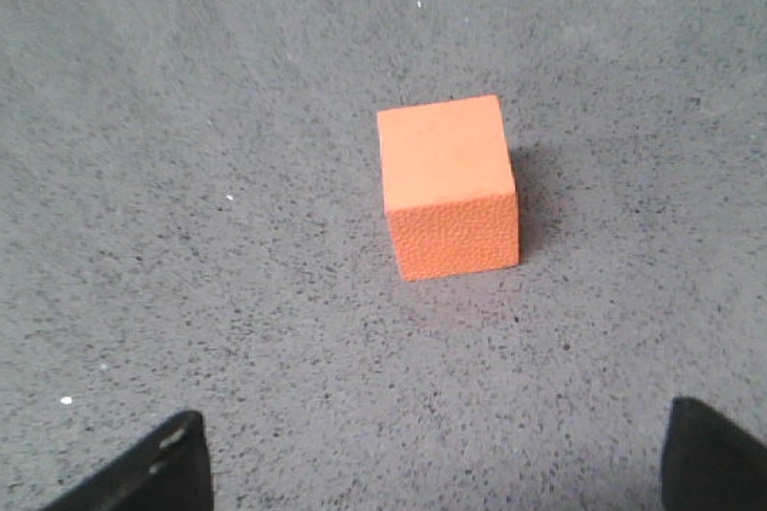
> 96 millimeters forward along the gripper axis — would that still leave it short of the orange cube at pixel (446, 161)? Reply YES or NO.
YES
